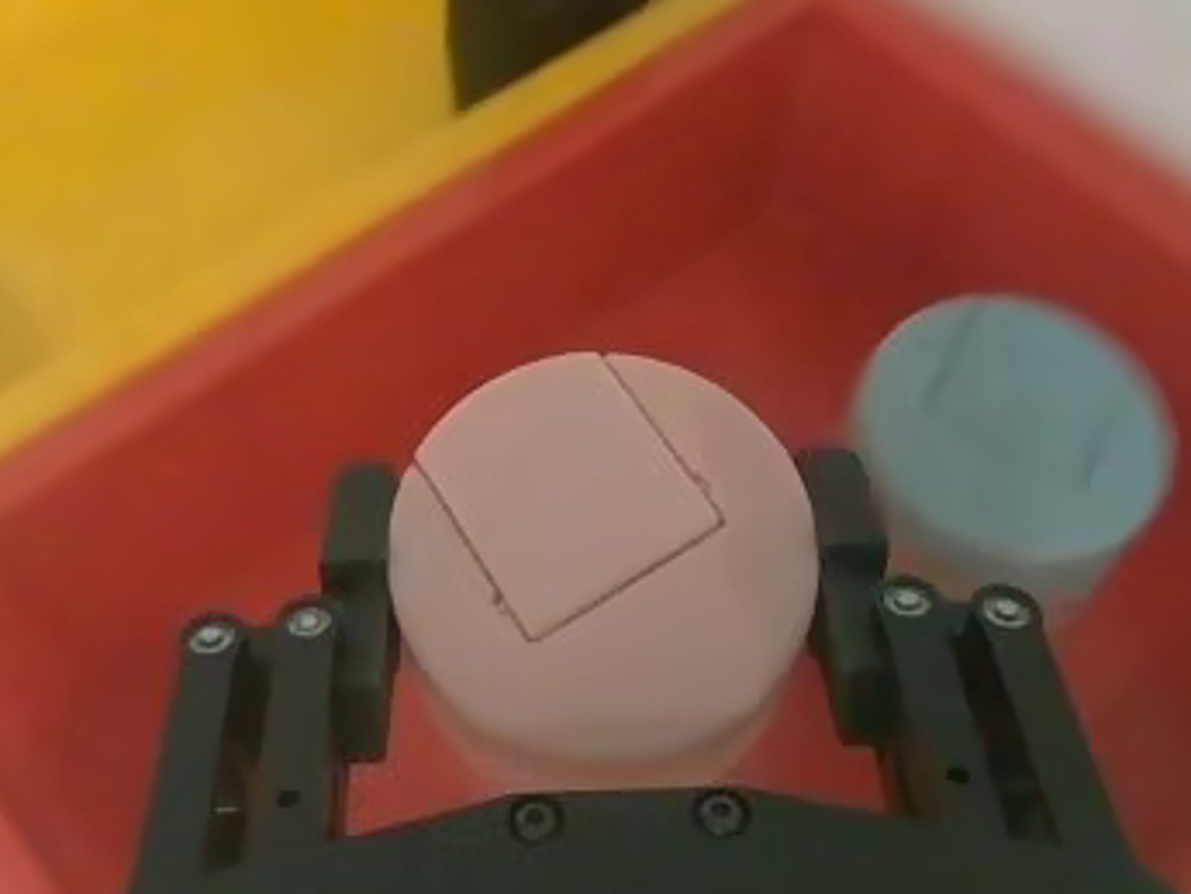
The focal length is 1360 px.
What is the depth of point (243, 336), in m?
0.243
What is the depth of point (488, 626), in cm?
15.3
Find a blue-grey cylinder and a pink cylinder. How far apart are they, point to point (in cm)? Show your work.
Blue-grey cylinder: at (1013, 433), depth ≈ 21.3 cm
Pink cylinder: at (592, 585), depth ≈ 15.4 cm
Gap in the image plane ≈ 6.9 cm
Depth gap = 21.3 - 15.4 = 5.9 cm
Total distance = sqrt(gap in the image plane^2 + depth gap^2) = sqrt(6.9^2 + 5.9^2) = 9.1 cm
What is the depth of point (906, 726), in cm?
14.0
